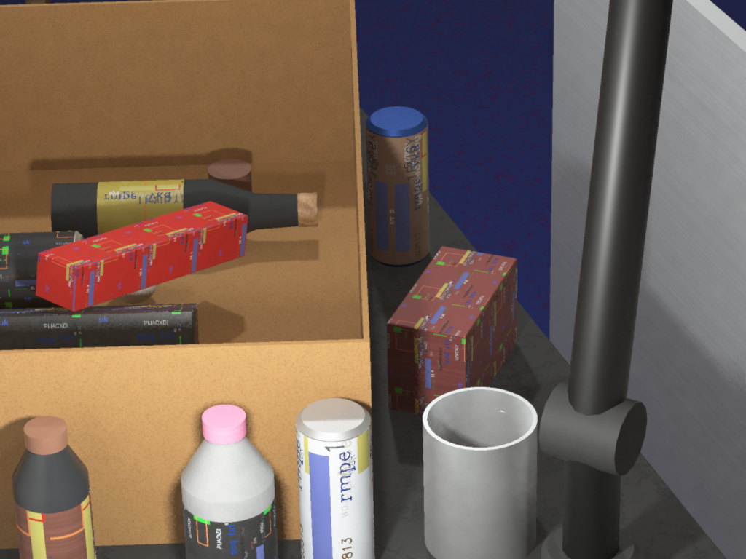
Of the surface at 254,121 and the bottle seen at 52,496, the one farther from the camera is the surface at 254,121.
From where the picture was taken, the box seen at 452,327 is about two hundred seven centimetres away.
From the viewpoint of this photo, the surface at 143,24 is two hundred forty-one centimetres away.
Depth comparison of the surface at 722,112 and the surface at 493,490: the farther is the surface at 722,112.
In this image, the depth of the can seen at 398,185 is roughly two hundred twenty-seven centimetres.
The surface at 349,451 has a depth from the camera of one hundred eighty-six centimetres.
The scene depth at the surface at 185,490 is one hundred eighty-three centimetres.
